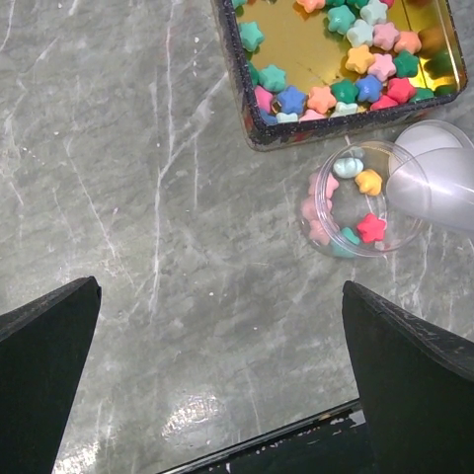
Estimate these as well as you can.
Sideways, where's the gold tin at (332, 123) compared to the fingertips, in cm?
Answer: Roughly 7.5cm to the right for the gold tin at (332, 123).
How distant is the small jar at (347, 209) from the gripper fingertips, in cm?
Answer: 23.6cm, roughly.
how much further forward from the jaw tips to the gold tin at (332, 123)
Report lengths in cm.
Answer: 18.5cm along the approach axis.
